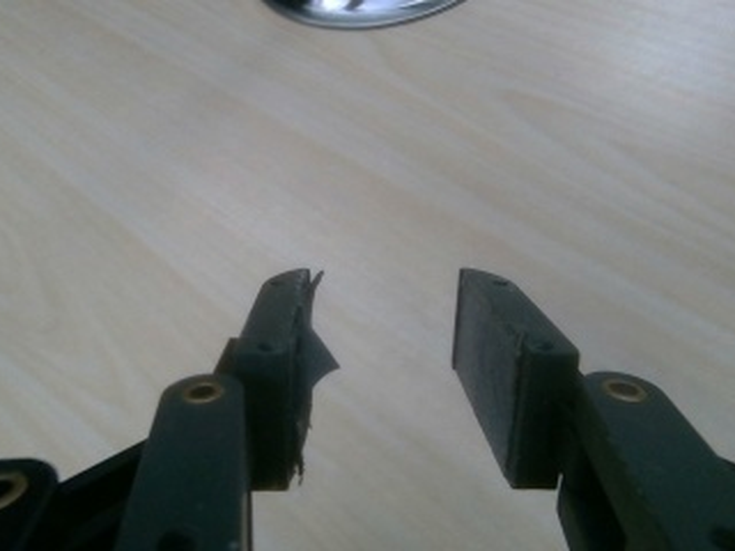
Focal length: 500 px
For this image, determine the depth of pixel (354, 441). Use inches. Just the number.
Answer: 6.4
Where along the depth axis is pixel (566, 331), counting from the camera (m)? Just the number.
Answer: 0.173
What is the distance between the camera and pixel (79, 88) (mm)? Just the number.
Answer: 254
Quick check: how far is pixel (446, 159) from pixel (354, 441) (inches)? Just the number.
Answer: 4.7
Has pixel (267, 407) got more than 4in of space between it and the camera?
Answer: No
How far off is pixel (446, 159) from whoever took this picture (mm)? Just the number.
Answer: 210
